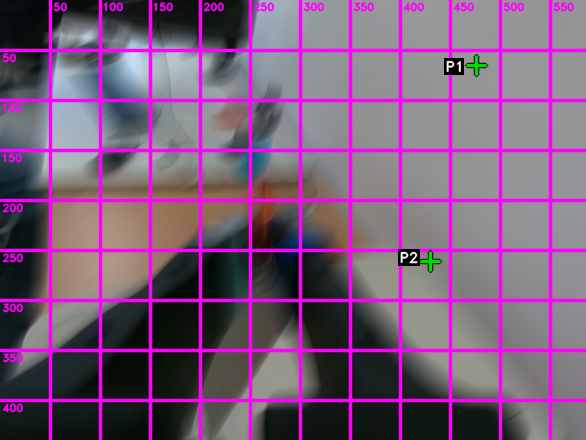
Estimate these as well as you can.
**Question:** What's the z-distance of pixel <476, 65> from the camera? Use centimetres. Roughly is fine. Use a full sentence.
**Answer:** The estimated depth of pixel <476, 65> from the camera is 61cm.

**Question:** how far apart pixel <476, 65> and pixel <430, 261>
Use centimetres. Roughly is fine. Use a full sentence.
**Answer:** The actual distance between pixel <476, 65> and pixel <430, 261> is close to 38cm.

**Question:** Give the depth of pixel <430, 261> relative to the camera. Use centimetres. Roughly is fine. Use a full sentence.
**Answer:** The distance from the camera to pixel <430, 261> is 74cm.

